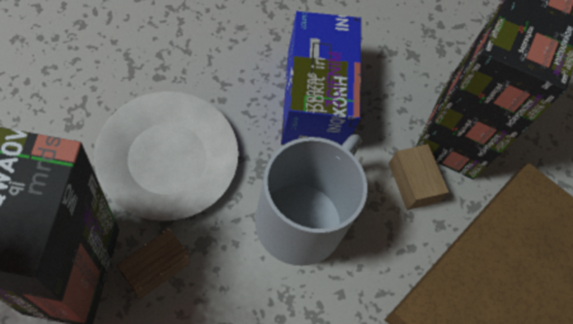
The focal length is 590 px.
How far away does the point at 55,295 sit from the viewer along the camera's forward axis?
1.241 feet

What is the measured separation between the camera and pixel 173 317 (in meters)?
0.514

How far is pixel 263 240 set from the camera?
54.1 centimetres

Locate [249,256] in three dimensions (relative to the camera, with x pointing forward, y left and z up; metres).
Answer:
(0.547, 0.035, -0.088)

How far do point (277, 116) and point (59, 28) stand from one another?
0.866 ft

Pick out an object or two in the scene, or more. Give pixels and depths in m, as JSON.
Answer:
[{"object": "block", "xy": [417, 177], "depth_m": 0.572}, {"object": "box", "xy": [33, 226], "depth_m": 0.348}]

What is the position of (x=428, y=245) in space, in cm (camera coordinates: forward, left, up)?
(57.4, -13.3, -8.0)

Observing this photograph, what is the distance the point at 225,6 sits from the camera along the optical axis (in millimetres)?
669

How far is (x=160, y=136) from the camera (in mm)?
585

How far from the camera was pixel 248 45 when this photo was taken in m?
0.650

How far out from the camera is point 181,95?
59.4 cm

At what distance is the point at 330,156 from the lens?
0.515 m
